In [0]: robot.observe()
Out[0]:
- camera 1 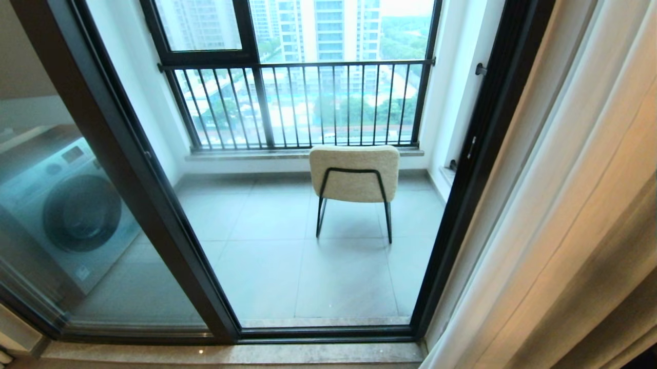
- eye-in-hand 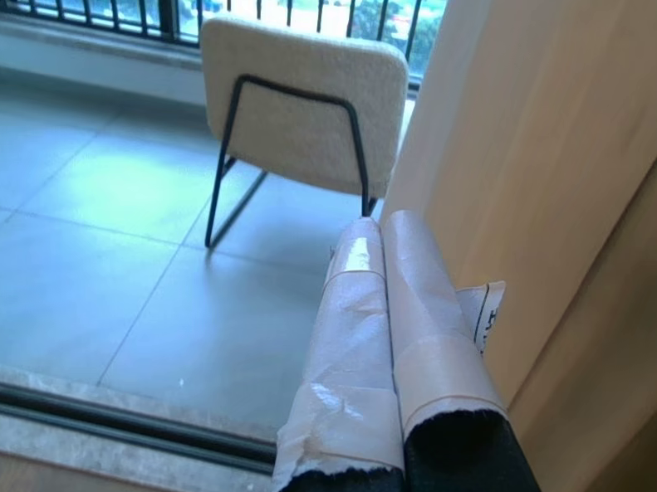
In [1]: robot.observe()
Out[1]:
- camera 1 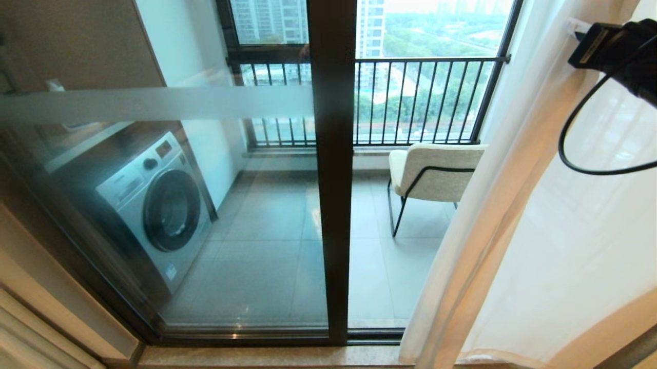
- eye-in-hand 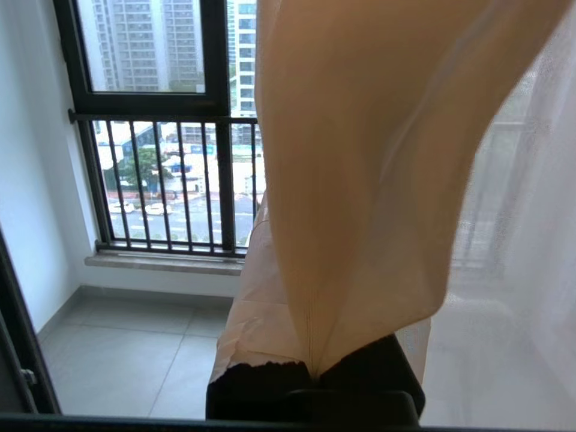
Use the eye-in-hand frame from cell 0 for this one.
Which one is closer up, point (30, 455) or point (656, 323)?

point (656, 323)

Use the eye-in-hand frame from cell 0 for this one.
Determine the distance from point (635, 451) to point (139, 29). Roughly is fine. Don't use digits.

two hundred fifty centimetres

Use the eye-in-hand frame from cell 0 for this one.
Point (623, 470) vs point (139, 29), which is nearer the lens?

point (623, 470)

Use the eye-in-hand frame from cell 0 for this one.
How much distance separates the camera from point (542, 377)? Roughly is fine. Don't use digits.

fifty-four centimetres

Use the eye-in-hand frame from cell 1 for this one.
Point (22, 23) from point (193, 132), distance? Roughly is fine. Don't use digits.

eighty-seven centimetres

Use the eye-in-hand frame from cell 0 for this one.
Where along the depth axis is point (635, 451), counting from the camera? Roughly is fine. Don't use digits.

forty-nine centimetres

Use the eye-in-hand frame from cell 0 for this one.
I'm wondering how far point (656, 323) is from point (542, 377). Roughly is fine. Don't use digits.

fourteen centimetres

